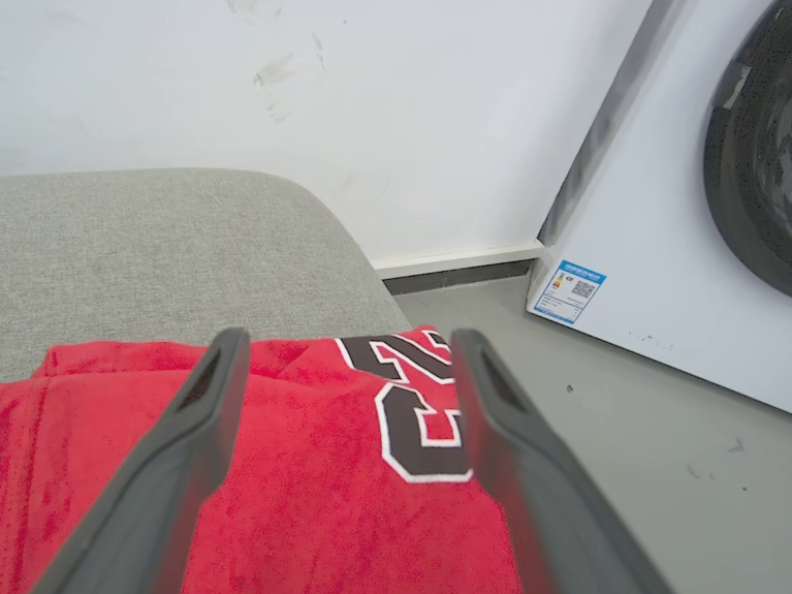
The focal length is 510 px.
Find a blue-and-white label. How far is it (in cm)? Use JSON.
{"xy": [574, 284], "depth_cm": 79.8}
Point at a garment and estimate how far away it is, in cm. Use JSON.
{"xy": [349, 584], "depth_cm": 16.7}
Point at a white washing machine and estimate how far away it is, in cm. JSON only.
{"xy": [777, 250], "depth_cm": 63.3}
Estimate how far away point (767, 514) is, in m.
0.700
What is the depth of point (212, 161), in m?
0.601
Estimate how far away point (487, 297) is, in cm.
94.8
